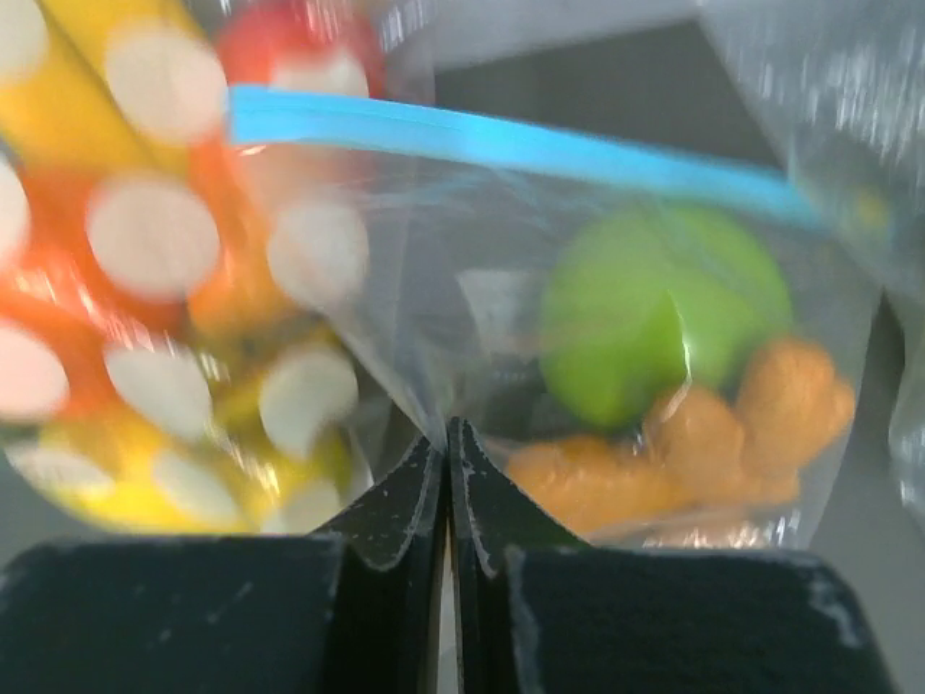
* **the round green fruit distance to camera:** 0.20 m
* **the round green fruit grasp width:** 0.07 m
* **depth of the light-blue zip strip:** 0.14 m
